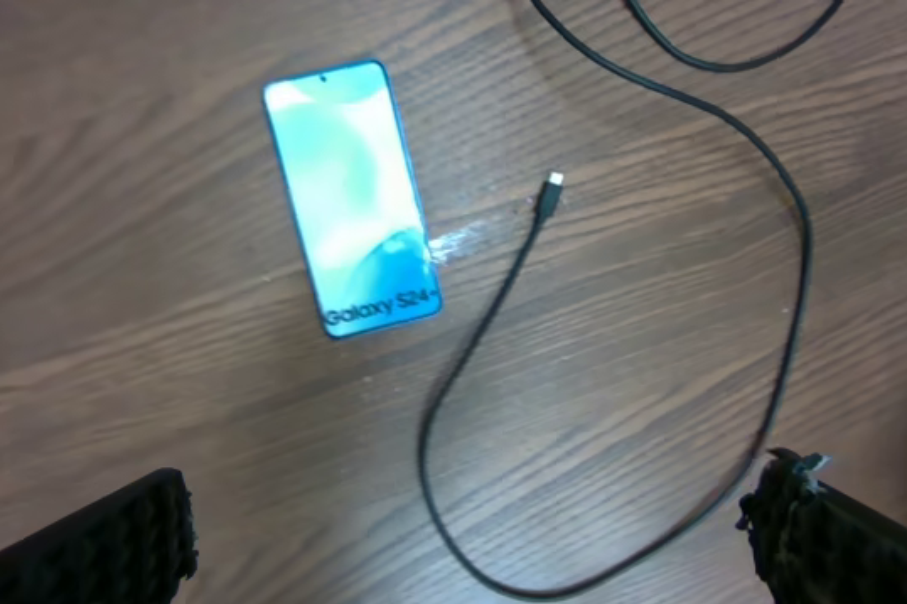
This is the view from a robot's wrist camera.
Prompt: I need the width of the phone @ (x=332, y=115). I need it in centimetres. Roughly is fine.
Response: 8

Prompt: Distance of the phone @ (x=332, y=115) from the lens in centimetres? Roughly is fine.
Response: 32

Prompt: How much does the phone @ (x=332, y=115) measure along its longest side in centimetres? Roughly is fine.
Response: 16

